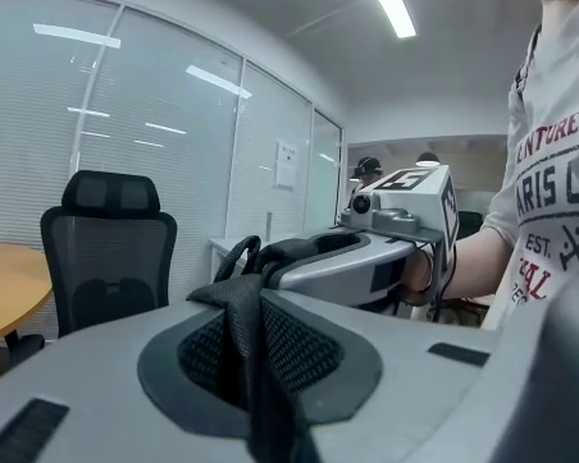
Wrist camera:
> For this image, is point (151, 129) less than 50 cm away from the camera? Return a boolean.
False
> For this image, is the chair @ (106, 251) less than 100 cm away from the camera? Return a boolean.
True
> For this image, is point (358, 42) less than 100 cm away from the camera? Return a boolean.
False
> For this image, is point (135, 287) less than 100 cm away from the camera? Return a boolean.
True
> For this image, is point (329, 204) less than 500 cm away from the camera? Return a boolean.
True
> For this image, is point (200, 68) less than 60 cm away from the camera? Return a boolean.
False
